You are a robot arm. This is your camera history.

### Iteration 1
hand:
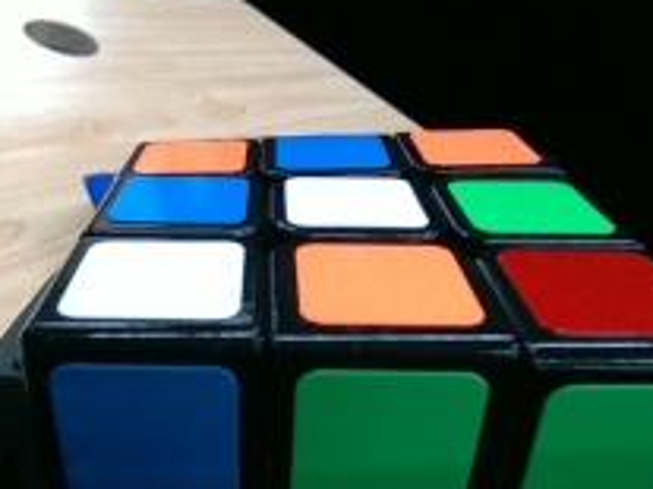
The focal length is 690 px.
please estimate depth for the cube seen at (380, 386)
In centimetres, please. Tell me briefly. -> Estimated at 6.2 centimetres.

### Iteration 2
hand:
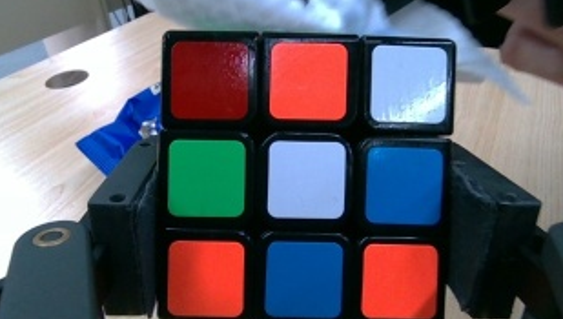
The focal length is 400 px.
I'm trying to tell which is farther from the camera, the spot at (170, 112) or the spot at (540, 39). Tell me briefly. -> Farther: the spot at (540, 39)
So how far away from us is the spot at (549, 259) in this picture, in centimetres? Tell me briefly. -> The spot at (549, 259) sits about 6.7 centimetres away.
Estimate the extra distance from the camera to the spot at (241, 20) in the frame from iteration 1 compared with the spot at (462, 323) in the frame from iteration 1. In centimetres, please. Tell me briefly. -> Estimated 55.5 centimetres.

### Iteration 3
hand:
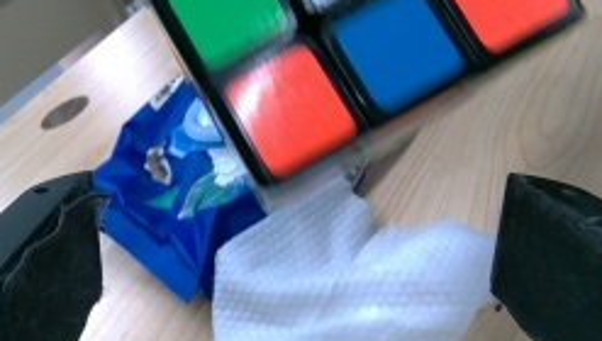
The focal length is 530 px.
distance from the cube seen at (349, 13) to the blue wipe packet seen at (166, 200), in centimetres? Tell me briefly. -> Best guess: 17.0 centimetres.
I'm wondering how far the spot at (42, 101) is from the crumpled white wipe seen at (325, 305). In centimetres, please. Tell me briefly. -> Estimated: 41.8 centimetres.
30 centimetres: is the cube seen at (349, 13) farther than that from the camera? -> no

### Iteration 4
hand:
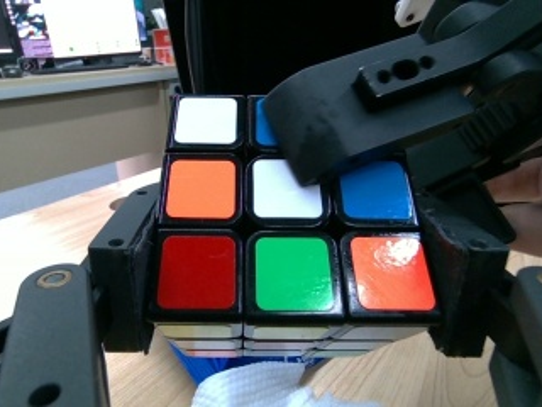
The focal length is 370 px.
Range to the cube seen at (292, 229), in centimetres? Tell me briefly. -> Around 8.3 centimetres.
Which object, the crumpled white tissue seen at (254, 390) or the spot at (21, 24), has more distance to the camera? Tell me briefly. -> The spot at (21, 24) is further away.

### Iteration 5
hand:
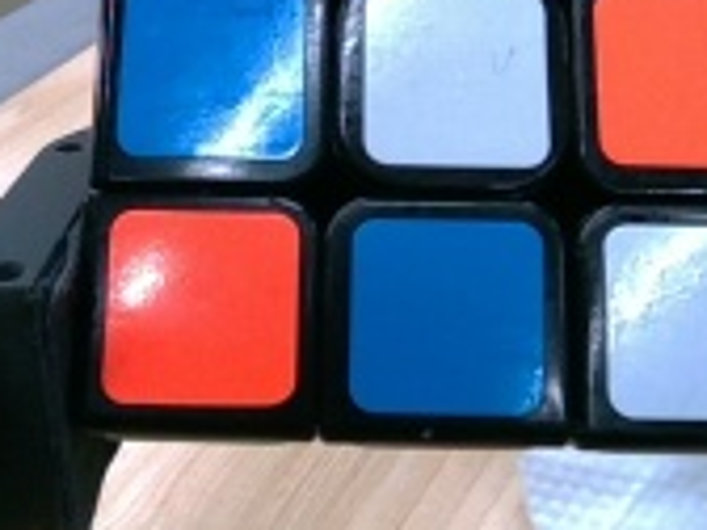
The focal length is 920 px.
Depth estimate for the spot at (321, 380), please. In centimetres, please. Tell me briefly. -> About 7.9 centimetres.
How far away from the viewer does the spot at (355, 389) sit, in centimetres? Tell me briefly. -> Roughly 7.9 centimetres.
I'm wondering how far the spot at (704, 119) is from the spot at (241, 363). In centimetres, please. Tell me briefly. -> Straight line: 4.7 centimetres.
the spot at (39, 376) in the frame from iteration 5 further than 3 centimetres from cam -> yes
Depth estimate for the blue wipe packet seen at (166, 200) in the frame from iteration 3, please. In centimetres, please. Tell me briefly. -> 26.9 centimetres, roughly.
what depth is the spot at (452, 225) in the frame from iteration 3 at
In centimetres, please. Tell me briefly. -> Approximately 21.0 centimetres.
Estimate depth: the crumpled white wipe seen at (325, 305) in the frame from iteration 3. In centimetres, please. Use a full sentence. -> The crumpled white wipe seen at (325, 305) in the frame from iteration 3 sits about 19.5 centimetres away.
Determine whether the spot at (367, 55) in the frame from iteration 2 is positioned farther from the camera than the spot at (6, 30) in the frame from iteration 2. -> no
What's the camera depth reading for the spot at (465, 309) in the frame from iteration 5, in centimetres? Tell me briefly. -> 8.0 centimetres.
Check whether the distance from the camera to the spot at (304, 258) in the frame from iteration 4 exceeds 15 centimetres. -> no
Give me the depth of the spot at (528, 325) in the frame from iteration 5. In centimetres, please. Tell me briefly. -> It's 8.0 centimetres away.
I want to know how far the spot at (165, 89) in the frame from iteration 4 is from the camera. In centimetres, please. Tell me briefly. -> 182.8 centimetres, roughly.
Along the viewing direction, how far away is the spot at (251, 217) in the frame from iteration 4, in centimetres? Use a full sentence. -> The camera is 8.3 centimetres from the spot at (251, 217) in the frame from iteration 4.
